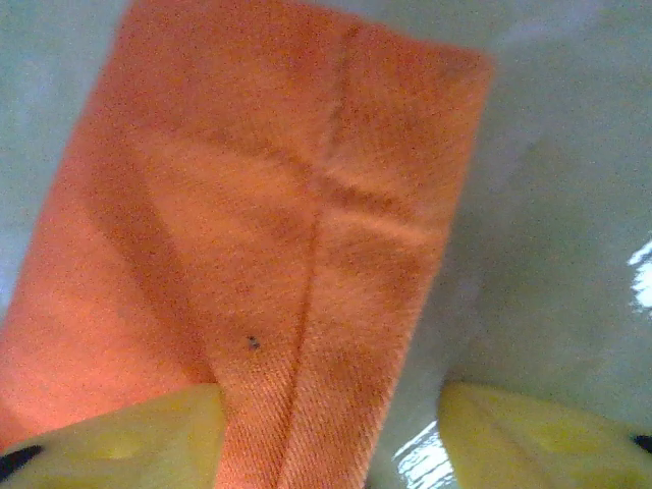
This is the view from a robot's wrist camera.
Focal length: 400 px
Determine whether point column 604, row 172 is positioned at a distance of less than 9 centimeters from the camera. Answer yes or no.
Yes
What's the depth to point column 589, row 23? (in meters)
About 0.062 meters
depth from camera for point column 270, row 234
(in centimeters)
About 9.0 centimeters
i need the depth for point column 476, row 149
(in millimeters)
About 73 millimeters
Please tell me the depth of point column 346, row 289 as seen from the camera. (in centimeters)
About 8.6 centimeters
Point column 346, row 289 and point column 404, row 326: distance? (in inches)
About 0.6 inches
